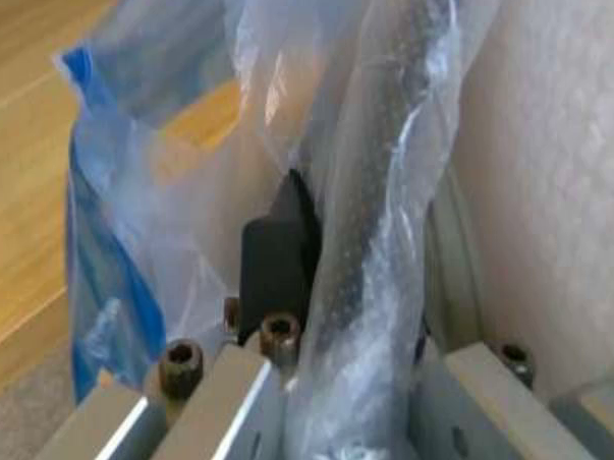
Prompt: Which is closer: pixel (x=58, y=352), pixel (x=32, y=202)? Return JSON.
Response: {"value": "pixel (x=32, y=202)"}

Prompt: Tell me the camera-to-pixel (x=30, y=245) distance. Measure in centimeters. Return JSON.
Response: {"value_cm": 33.0}

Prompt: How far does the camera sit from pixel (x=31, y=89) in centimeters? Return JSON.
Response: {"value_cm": 36.1}

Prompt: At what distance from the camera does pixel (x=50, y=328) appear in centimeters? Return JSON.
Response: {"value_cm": 35.7}

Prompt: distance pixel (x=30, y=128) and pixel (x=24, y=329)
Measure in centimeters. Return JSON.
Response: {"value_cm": 11.3}

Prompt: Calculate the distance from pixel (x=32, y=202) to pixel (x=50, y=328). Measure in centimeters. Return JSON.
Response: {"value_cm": 7.3}

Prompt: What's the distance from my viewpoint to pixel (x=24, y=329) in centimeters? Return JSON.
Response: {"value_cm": 32.5}

